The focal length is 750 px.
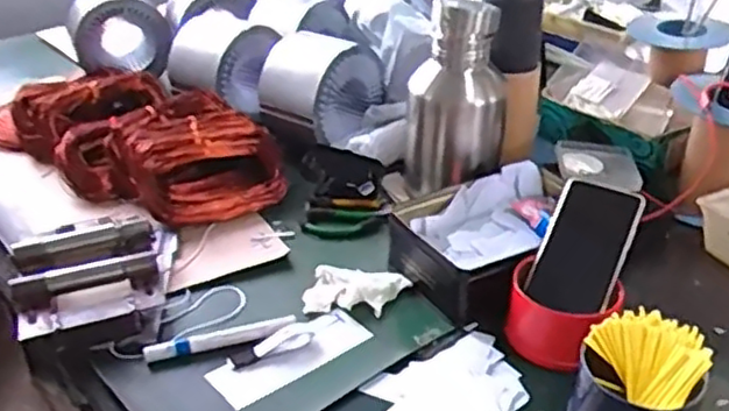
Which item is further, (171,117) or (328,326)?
(171,117)

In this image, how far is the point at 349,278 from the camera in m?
0.800

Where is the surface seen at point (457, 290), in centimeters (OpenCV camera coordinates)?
(9.1, 8.4, 73.7)

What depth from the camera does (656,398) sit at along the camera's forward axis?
59.3 centimetres

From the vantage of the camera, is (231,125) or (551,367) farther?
(231,125)

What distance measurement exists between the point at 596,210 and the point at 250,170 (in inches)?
18.50

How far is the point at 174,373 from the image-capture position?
70.3cm

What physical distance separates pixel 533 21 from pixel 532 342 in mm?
446

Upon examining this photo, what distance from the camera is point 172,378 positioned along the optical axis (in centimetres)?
69.5

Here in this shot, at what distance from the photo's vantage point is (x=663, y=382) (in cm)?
59.9

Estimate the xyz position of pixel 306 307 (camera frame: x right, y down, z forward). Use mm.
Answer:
(-59, 105, 766)

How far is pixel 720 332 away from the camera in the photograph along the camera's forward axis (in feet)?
2.482

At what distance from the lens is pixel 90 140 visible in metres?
1.023

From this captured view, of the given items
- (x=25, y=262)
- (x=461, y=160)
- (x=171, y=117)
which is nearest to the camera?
(x=25, y=262)

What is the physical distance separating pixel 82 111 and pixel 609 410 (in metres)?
0.848

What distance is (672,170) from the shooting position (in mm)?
990

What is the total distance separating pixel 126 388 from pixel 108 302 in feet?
0.339

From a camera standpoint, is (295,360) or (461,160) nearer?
(295,360)

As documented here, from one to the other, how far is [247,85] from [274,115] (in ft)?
0.204

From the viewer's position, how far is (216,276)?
2.754 ft

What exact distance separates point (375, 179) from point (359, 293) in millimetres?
205

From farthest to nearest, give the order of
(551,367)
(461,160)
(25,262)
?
(461,160) > (25,262) > (551,367)

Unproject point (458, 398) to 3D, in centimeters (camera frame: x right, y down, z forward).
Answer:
(8.3, 17.1, 65.9)
